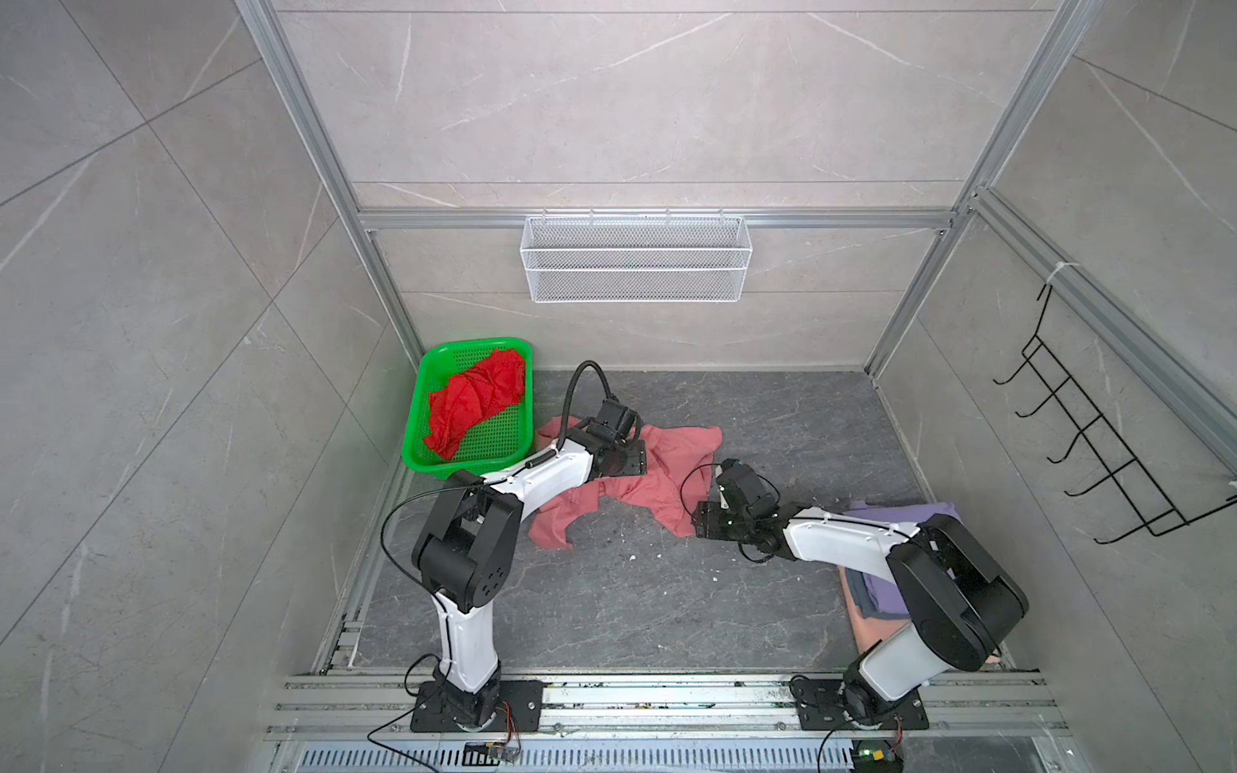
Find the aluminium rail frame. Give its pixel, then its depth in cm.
(649, 712), 75.4 cm
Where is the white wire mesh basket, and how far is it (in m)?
(562, 265), 0.898 m
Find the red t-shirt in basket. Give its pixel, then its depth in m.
(501, 379), 1.147 m
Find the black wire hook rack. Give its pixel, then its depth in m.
(1122, 469), 0.644 m
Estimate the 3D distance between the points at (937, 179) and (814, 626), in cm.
86.6
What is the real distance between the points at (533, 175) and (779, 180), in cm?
46.3
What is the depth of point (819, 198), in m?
0.921
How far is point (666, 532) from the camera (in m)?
0.941
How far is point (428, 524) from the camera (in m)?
0.520
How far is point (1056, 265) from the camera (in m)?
0.712
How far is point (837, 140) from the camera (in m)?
0.840
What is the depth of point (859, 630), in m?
0.812
